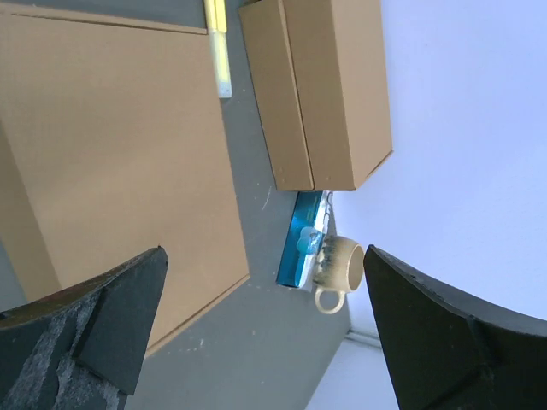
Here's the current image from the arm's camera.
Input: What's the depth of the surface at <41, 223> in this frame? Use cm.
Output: The camera is 20.7 centimeters from the surface at <41, 223>.
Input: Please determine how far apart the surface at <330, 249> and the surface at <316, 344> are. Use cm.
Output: Roughly 22.9 centimeters in a straight line.
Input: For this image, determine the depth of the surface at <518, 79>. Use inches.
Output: 18.5 inches.
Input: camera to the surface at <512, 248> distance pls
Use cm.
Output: 57.9 centimeters, roughly.
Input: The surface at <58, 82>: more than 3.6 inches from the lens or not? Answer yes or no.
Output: yes
